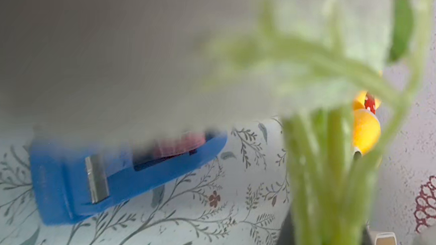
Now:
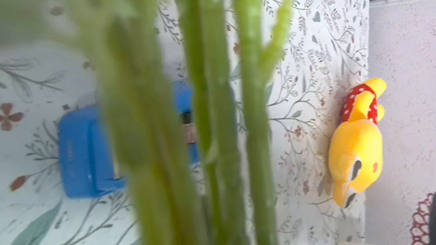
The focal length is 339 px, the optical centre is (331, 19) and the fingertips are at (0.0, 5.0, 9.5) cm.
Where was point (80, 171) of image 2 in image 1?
[56, 197]
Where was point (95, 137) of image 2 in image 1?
[69, 160]
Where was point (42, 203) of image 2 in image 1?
[16, 235]
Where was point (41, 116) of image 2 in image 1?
[8, 142]
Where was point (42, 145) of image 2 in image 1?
[12, 173]
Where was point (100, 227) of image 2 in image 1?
out of view
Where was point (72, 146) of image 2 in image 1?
[45, 171]
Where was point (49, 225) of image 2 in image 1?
out of view
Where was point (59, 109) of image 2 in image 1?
[28, 131]
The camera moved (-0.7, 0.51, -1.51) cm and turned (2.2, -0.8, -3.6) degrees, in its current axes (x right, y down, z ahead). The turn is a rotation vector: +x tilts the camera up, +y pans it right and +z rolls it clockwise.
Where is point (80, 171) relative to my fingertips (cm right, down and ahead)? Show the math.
Match in image 1: (56, 197)
Lens distortion: small
Without the rotation = (56, 197) rotated by (-2.2, 0.8, 3.6) degrees = (47, 194)
Parallax in x = 47 - 80 = -33 px
Pixels from centre = 47 - 331 = -284 px
Depth = (focal length * move right - pixels from centre * move ahead) / parallax = (339 * (-0.7) - (-284) * (-1.51)) / (-33) = (-237.3 - 428.84) / (-33) = -666.14 / (-33) = 20.2 cm
Right of the camera: about -14.9 cm
Down from the camera: about 8.6 cm
From the fingertips = (right, down, depth) - fingertips = (-14.9, 8.6, 20.2) - (0.0, 5.0, 9.5) = (-14.9, 3.6, 10.7) cm
If I closed now, would that point be between the fingertips? no
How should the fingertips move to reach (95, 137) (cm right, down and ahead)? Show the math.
Match in image 1: (69, 160)
Lens distortion: small
Without the rotation = (69, 160) rotated by (-2.2, 0.8, 3.6) degrees = (64, 157)
Parallax in x = 64 - 95 = -31 px
Pixels from centre = 64 - 331 = -267 px
Depth = (focal length * move right - pixels from centre * move ahead) / parallax = (339 * (-0.7) - (-267) * (-1.51)) / (-31) = (-237.3 - 403.17) / (-31) = -640.47 / (-31) = 20.7 cm
Right of the camera: about -14.4 cm
Down from the camera: about 6.8 cm
From the fingertips = (right, down, depth) - fingertips = (-14.4, 6.8, 20.7) - (0.0, 5.0, 9.5) = (-14.4, 1.8, 11.2) cm
If I closed now, would that point be between the fingertips? no
